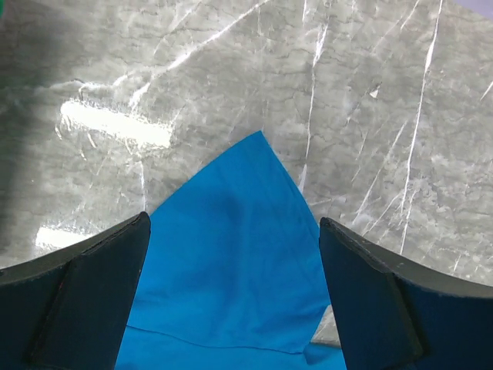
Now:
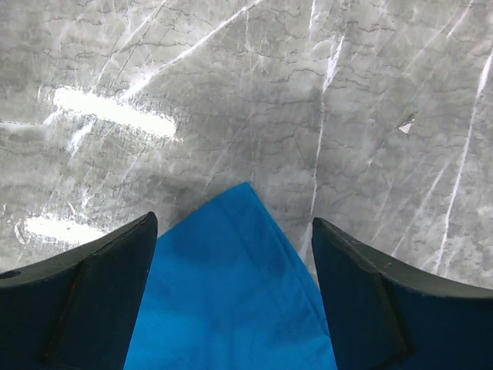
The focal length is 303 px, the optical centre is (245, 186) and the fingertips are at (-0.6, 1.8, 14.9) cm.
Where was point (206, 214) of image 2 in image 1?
[229, 156]
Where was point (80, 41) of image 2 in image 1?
[142, 26]
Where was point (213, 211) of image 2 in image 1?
[234, 154]
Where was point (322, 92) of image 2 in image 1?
[312, 66]
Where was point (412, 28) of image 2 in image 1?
[375, 21]
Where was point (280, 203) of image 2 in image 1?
[283, 148]
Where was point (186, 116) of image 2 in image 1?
[215, 81]
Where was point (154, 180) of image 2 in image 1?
[191, 128]
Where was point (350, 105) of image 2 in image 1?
[333, 76]
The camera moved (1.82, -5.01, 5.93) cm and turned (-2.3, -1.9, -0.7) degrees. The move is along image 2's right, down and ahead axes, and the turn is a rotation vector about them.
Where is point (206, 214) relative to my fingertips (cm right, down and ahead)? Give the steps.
In image 1: (229, 156)
Lens distortion: small
With the camera's turn undone = (229, 156) rotated by (2.3, 1.9, 0.7) degrees = (239, 144)
Parallax in y = 144 - 214 = -70 px
Pixels from centre = 144 - 186 = -42 px
Depth = (focal length * move down - pixels from centre * move ahead) / parallax = (303 * (-5.01) - (-42) * 5.93) / (-70) = (-1518.03 - (-249.06)) / (-70) = -1268.97 / (-70) = 18.1 cm
Right of the camera = (x - centre x) * depth / focal length = (206 - 245) * 18.1 / 303 = -2.3 cm
Down from the camera = (y - centre y) * depth / focal length = (214 - 186) * 18.1 / 303 = 1.7 cm
From the fingertips = (right, down, depth) - fingertips = (-2.3, 1.7, 18.1) - (-0.6, 1.8, 14.9) = (-1.7, -0.1, 3.2) cm
Is that point where the fingertips would close? no
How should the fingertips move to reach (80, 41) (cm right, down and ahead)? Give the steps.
In image 1: (142, 26)
Lens distortion: small
With the camera's turn undone = (142, 26) rotated by (2.3, 1.9, 0.7) degrees = (153, 11)
Parallax in x = 153 - 80 = 73 px
Pixels from centre = 153 - 245 = -92 px
Depth = (focal length * move right - pixels from centre * move ahead) / parallax = (303 * 1.82 - (-92) * 5.93) / 73 = (551.46 - (-545.56)) / 73 = 1097.02 / 73 = 15.0 cm
Right of the camera: about -8.3 cm
Down from the camera: about -7.4 cm
From the fingertips = (right, down, depth) - fingertips = (-8.3, -7.4, 15.0) - (-0.6, 1.8, 14.9) = (-7.7, -9.2, 0.1) cm
Is that point where the fingertips would close? no
